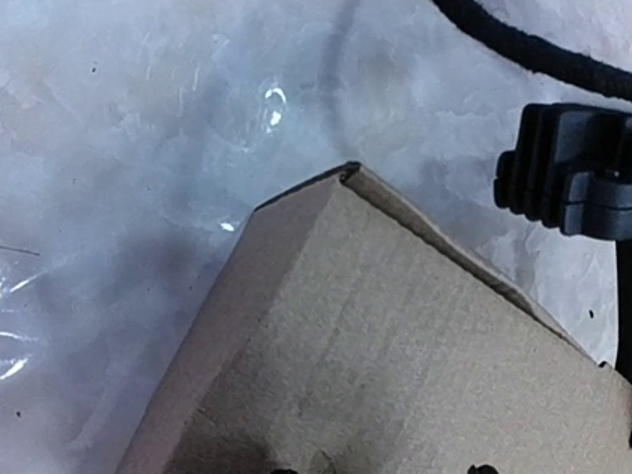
Operator: dist the spot at x=143, y=32 to the spot at x=137, y=390?
A: 194 millimetres
B: 110 millimetres
Robot: B
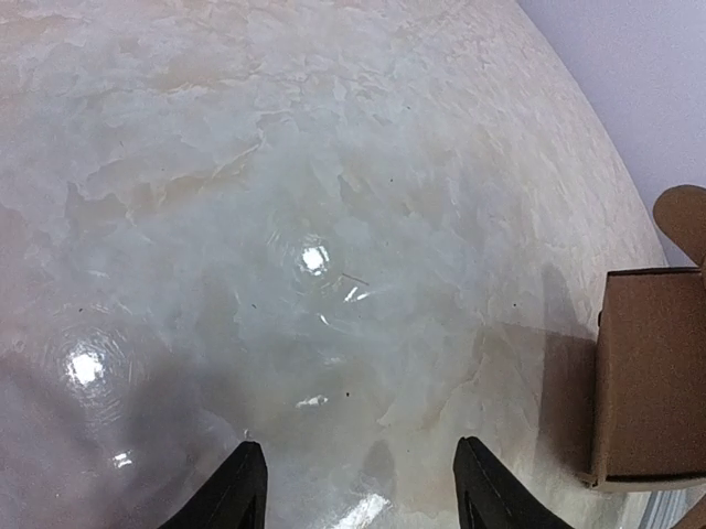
Operator: dist the spot at x=420, y=425 to the spot at x=143, y=228?
A: 213 millimetres
B: 581 millimetres
C: 129 millimetres
D: 352 millimetres
Robot: C
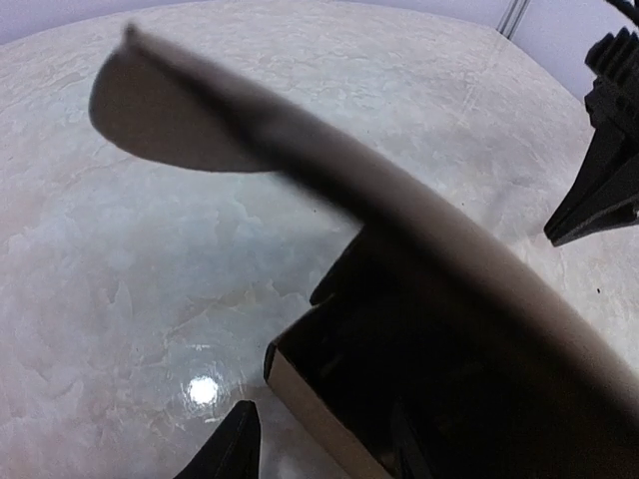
Operator: dist the spot at x=626, y=273 to the spot at x=213, y=16?
A: 312 millimetres
B: 171 millimetres
C: 568 millimetres
Robot: C
